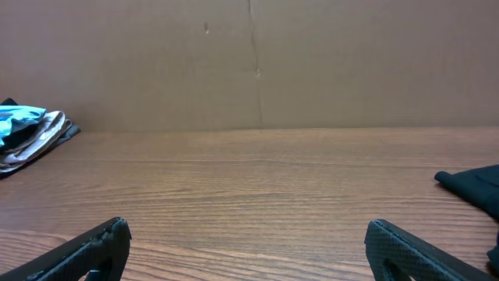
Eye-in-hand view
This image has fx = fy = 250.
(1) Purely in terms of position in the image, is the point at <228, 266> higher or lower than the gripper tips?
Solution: In the image, the point at <228, 266> appears lower than the gripper tips.
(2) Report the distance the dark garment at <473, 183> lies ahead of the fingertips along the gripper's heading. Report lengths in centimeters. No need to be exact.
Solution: Close to 23 centimetres.
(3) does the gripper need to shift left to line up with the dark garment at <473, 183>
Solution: No
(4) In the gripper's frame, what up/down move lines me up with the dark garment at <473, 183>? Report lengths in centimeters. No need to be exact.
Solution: It's 13 centimetres down.
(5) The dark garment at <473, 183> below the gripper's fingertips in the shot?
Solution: No.
